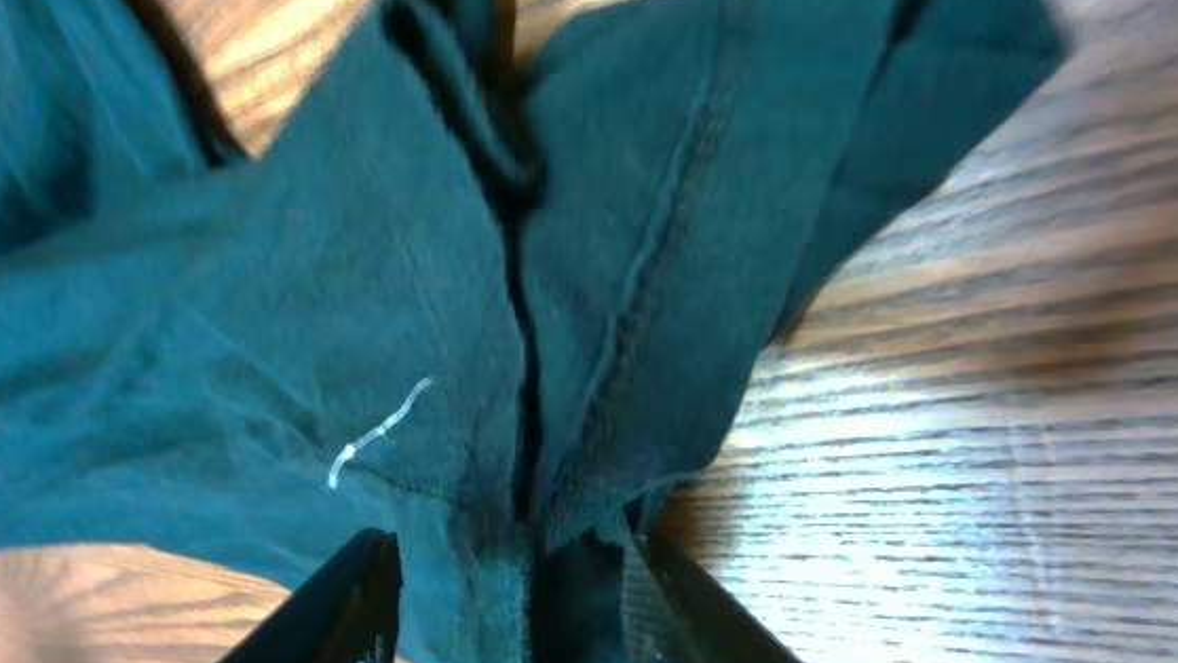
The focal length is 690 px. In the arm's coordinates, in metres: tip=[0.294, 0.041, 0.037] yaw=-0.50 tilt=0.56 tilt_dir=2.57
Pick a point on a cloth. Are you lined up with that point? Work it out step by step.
Cloth: pixel (150, 309)
Going straight down, the gripper lands at: (609, 452)
Error right in the image ≈ -0.143 m
Error up in the image ≈ -0.004 m
Image right, in the arm's axes = (cos(yaw), sin(yaw)) = (cos(-0.50), sin(-0.50)) = (0.878, -0.479)
Image up, in the arm's axes = (-sin(yaw), cos(yaw)) = (0.479, 0.878)
Move = error right × image right + error up × image up = -0.143 × (0.878, -0.479) + (-0.004) × (0.479, 0.878) = (-0.127, 0.065) m
Target = tip + move = (0.294, 0.041) + (-0.127, 0.065) = (0.167, 0.106) m
Distance to move = √((-0.127)² + 0.065²) = 0.143 m
Lined up (within 0.02 m)? 0.143 ≥ 0.02, so no
